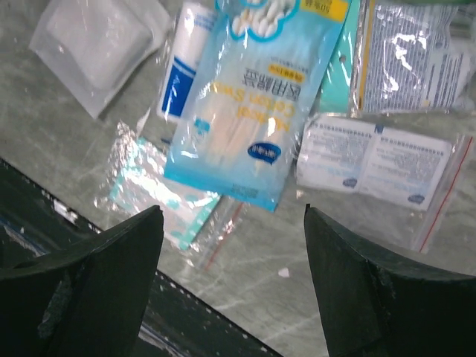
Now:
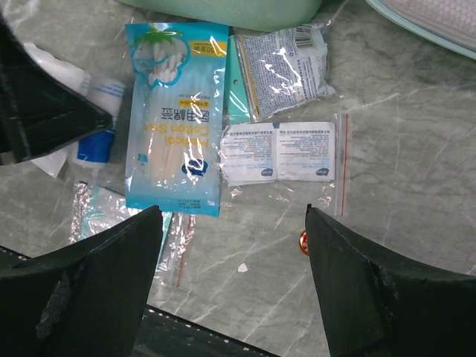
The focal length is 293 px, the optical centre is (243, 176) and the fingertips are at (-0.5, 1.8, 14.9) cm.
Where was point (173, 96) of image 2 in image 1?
[264, 57]
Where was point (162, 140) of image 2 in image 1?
[234, 110]
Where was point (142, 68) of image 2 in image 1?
[226, 5]
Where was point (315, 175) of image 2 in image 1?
[406, 200]
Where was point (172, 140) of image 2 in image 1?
[246, 112]
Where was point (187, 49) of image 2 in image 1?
out of view
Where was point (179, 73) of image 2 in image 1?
[280, 28]
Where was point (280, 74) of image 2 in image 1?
[411, 68]
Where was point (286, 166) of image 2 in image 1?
[374, 181]
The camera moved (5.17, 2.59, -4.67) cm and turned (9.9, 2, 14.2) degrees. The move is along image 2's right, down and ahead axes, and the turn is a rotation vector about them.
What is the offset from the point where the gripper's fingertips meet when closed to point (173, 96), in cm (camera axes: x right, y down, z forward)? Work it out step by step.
In image 1: (264, 57)
Lens distortion: small
Corrected for the turn = (264, 57) rotated by (-9.9, -2, -14.2) degrees = (231, 112)
Shift in x = 231 - 173 = 58 px
Pixels from centre = 231 - 243 = -12 px
Depth = (focal length * move right - pixels from centre * move ahead) / shift = (293 * 5.17 - (-12) * (-4.67)) / 58 = (1514.81 - 56.04) / 58 = 1458.77 / 58 = 25.2 cm
Right of the camera = (x - centre x) * depth / focal length = (173 - 243) * 25.2 / 293 = -6.0 cm
Down from the camera = (y - centre y) * depth / focal length = (96 - 176) * 25.2 / 293 = -6.9 cm
From the fingertips = (right, down, depth) - fingertips = (-6.0, -6.9, 25.2) - (-0.5, 1.8, 14.9) = (-5.5, -8.7, 10.3) cm
Between the fingers? no
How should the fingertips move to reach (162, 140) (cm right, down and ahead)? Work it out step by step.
In image 1: (234, 110)
Lens distortion: small
Corrected for the turn = (234, 110) rotated by (-9.9, -2, -14.2) degrees = (215, 166)
Shift in x = 215 - 162 = 53 px
Pixels from centre = 215 - 243 = -28 px
Depth = (focal length * move right - pixels from centre * move ahead) / shift = (293 * 5.17 - (-28) * (-4.67)) / 53 = (1514.81 - 130.76) / 53 = 1384.05 / 53 = 26.1 cm
Right of the camera = (x - centre x) * depth / focal length = (162 - 243) * 26.1 / 293 = -7.2 cm
Down from the camera = (y - centre y) * depth / focal length = (140 - 176) * 26.1 / 293 = -3.2 cm
From the fingertips = (right, down, depth) - fingertips = (-7.2, -3.2, 26.1) - (-0.5, 1.8, 14.9) = (-6.7, -5.0, 11.2) cm
Between the fingers? no
